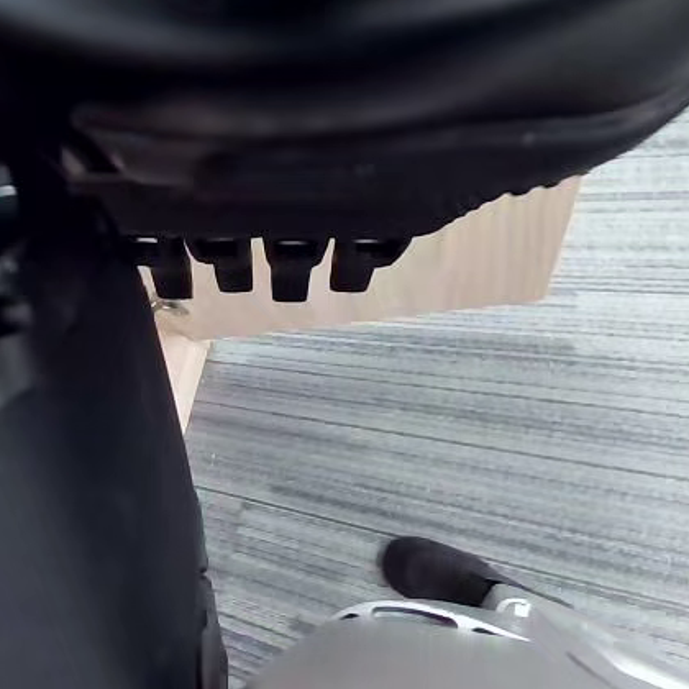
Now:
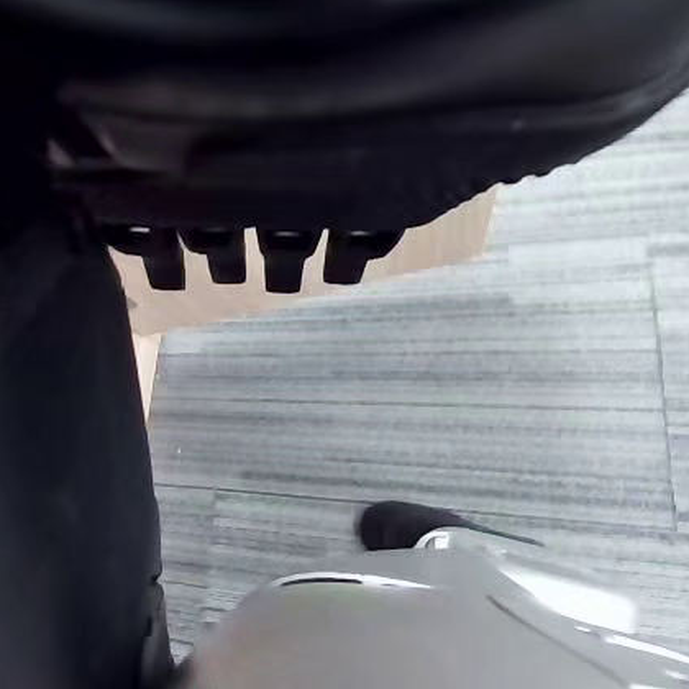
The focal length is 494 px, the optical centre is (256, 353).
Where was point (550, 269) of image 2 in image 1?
[619, 321]
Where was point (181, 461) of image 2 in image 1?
[213, 466]
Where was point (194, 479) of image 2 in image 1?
[224, 485]
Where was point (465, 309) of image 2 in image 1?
[521, 351]
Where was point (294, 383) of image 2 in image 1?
[334, 404]
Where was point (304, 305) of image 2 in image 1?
[354, 329]
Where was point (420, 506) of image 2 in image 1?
[448, 547]
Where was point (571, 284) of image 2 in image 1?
[641, 339]
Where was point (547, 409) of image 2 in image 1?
[597, 467]
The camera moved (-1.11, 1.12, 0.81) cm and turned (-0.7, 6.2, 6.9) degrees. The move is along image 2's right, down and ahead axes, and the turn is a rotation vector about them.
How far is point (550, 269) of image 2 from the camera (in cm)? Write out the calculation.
Match in image 1: (619, 321)
Lens distortion: small
With the camera's turn undone = (619, 321) rotated by (0.7, -6.2, -6.9) degrees = (537, 280)
Disparity in x = 537 - 550 = -13 px
Pixels from centre = 537 - 256 = 281 px
Depth = (focal length * move right - pixels from centre * move ahead) / disparity = (494 * (-1.11) - 281 * 0.81) / (-13) = (-548.34 - 227.61) / (-13) = -775.95 / (-13) = 59.7 cm
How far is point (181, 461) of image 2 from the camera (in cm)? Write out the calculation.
Match in image 1: (213, 466)
Lens distortion: small
With the camera's turn undone = (213, 466) rotated by (0.7, -6.2, -6.9) degrees = (173, 469)
Disparity in x = 173 - 181 = -8 px, too small to triangulate
Depth by eye: about 66.5 cm
